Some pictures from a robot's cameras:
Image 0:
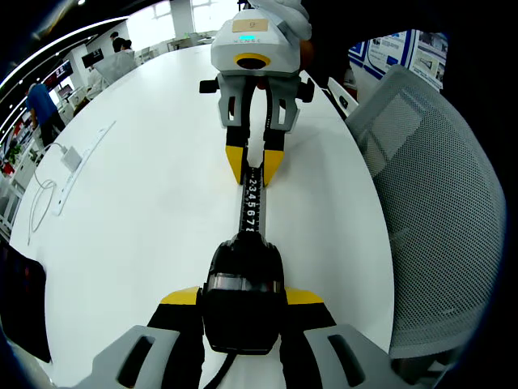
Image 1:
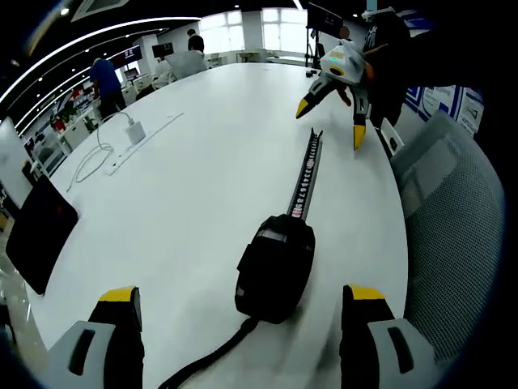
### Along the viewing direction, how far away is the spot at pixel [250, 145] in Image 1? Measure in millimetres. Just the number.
310

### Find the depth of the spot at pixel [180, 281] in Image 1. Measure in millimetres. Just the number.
168

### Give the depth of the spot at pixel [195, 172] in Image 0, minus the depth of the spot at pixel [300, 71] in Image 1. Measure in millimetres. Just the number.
-713

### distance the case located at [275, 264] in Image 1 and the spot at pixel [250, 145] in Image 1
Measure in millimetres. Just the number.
260

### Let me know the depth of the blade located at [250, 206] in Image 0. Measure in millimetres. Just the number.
189

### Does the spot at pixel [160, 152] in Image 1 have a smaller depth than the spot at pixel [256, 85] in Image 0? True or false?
False.

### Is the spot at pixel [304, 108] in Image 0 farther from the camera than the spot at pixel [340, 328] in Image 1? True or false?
True.

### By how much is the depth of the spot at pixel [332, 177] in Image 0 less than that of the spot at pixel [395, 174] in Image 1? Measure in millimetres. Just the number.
59

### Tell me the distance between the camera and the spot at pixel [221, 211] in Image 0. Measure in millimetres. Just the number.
194

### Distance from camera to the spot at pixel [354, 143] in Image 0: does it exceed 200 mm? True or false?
True.

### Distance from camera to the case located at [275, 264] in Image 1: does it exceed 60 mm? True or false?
True.

